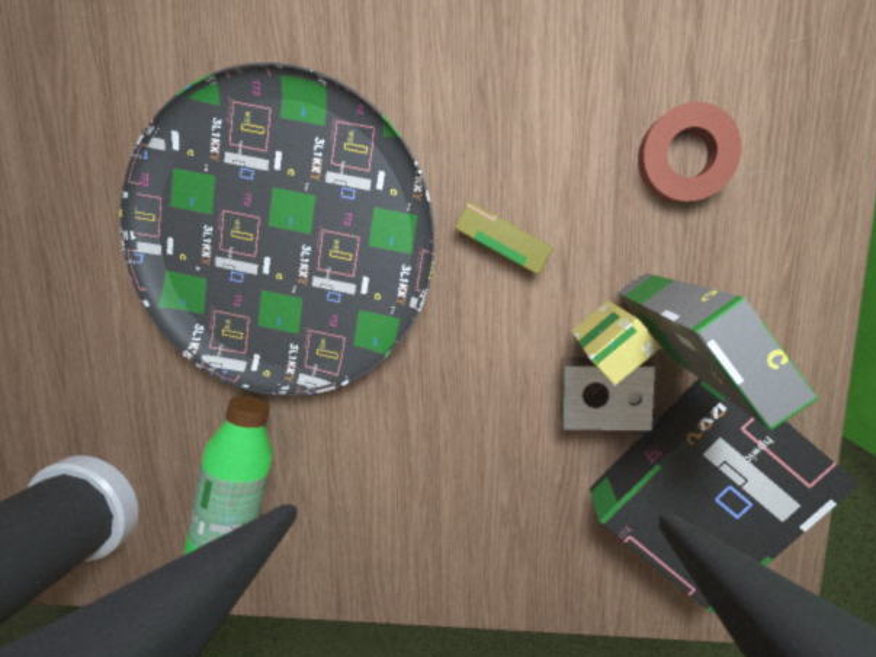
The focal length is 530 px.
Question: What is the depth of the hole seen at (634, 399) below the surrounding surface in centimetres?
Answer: 0.6 cm

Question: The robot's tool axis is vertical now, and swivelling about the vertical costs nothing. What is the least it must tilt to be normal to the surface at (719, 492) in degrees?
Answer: 0°

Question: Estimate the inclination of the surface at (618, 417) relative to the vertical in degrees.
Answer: 90°

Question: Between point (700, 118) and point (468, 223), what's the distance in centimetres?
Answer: 16.5 cm

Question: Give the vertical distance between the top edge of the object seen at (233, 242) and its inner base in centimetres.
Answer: 1.6 cm

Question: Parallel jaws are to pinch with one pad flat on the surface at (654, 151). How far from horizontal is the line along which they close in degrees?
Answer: 90°

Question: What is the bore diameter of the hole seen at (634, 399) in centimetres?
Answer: 1.0 cm

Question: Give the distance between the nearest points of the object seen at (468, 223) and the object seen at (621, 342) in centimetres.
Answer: 4.9 cm

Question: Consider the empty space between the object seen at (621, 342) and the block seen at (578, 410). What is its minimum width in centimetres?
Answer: 0.4 cm

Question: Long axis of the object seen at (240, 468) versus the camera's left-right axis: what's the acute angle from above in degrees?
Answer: 74°

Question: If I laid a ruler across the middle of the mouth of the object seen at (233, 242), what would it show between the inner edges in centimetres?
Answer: 23.3 cm

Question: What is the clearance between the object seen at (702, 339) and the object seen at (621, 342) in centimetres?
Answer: 0.7 cm

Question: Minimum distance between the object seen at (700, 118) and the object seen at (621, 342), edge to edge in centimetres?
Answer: 7.9 cm

